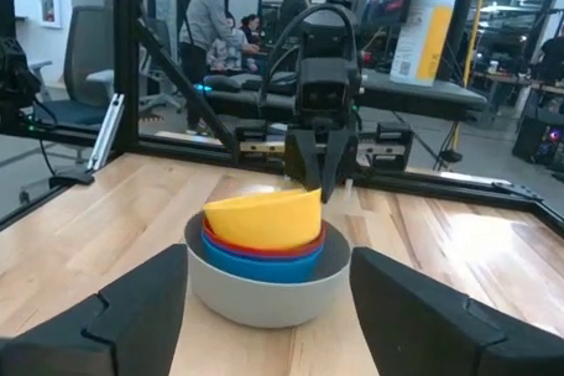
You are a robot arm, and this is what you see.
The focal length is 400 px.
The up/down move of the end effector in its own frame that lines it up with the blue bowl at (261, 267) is 4.5 in down.
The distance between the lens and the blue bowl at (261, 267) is 12.8 in.
